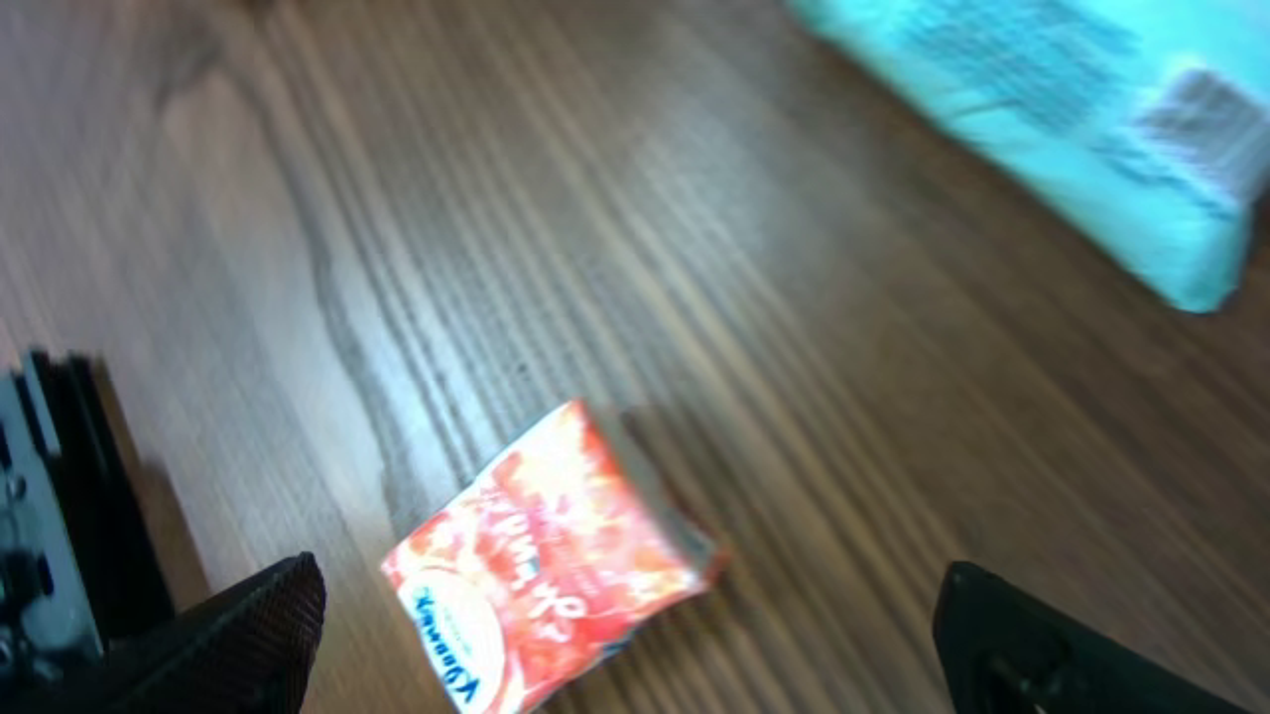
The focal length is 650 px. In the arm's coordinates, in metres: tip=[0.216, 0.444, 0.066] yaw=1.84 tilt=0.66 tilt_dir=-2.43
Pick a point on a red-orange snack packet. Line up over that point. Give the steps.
Red-orange snack packet: at (562, 552)
Where the gripper would land: (709, 544)
Offset right in the picture ≈ -0.031 m
Offset up in the picture ≈ -0.002 m
Picture right, in the arm's axes = (cos(yaw), sin(yaw)) = (cos(1.84), sin(1.84)) = (-0.266, 0.964)
Picture up, in the arm's axes = (-sin(yaw), cos(yaw)) = (-0.964, -0.266)
Move = offset right × picture right + offset up × picture up = -0.031 × (-0.266, 0.964) + (-0.002) × (-0.964, -0.266) = (0.010, -0.029) m
Goal = tip + move = (0.216, 0.444) + (0.010, -0.029) = (0.226, 0.415) m
Length of the move = √(0.010² + (-0.029)²) = 0.031 m
Already lined up (within 0.02 m)? 0.031 ≥ 0.02, so no
